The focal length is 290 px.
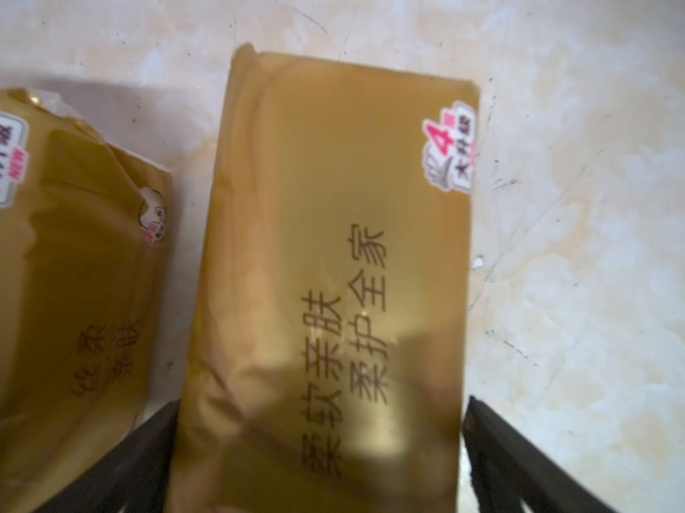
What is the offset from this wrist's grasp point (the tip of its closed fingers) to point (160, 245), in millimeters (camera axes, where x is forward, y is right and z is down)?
(36, -80, -54)

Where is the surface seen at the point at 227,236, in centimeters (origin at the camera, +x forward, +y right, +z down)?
(7.4, -3.0, -0.5)

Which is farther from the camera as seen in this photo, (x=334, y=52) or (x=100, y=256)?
(x=334, y=52)

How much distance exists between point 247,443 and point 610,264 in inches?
7.92

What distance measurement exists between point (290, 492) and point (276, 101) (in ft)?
0.310

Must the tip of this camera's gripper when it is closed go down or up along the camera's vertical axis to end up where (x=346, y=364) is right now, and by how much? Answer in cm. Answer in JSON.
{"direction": "up", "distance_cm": 2.4}

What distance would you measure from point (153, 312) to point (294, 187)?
4.08 inches

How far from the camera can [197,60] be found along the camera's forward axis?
6.02 inches

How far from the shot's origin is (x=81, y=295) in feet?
0.301

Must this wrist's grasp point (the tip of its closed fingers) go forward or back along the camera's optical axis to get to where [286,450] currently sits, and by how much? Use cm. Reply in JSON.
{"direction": "back", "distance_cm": 2.5}

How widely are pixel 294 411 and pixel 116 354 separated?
3.41 inches

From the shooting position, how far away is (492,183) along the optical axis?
0.545 ft

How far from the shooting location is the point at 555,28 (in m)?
0.179

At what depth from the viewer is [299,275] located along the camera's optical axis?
0.074 metres

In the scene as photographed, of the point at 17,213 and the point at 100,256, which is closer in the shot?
the point at 17,213

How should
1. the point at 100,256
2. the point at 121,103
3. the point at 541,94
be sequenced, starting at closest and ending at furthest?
1. the point at 100,256
2. the point at 121,103
3. the point at 541,94

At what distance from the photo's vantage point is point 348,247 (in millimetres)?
77

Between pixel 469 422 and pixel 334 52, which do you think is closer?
pixel 469 422

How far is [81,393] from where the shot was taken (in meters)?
0.094

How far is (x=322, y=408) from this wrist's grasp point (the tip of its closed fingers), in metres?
0.027

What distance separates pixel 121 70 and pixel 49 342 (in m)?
0.140

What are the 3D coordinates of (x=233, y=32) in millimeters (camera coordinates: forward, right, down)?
(157, -61, -118)

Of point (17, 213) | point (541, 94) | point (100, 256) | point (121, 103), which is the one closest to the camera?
point (17, 213)

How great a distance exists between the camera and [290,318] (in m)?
0.073

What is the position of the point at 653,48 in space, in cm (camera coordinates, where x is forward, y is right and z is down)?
(18.4, 18.5, -11.7)

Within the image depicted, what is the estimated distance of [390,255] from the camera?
79 mm

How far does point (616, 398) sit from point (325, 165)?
0.639 ft
